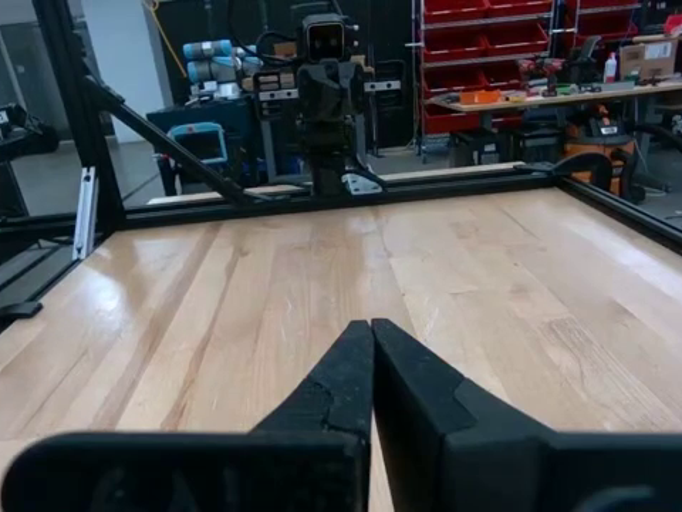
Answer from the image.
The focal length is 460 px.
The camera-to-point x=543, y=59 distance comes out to 338 cm.
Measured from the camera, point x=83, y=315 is 49 cm away.
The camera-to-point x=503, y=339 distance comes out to 39 cm.
